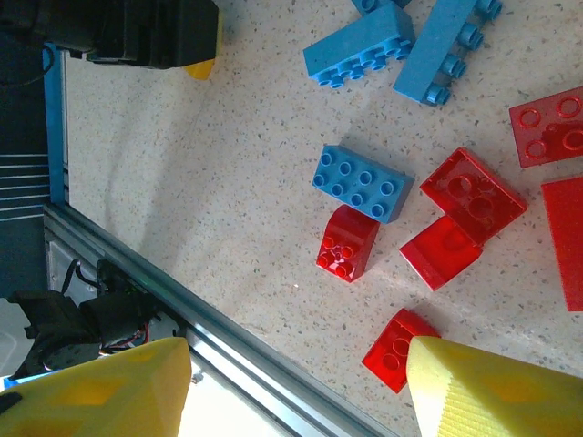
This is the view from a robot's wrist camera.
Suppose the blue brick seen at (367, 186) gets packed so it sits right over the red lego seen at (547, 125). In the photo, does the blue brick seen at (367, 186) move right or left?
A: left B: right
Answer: B: right
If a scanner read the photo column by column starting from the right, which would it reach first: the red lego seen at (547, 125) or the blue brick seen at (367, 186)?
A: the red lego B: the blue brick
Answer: A: the red lego
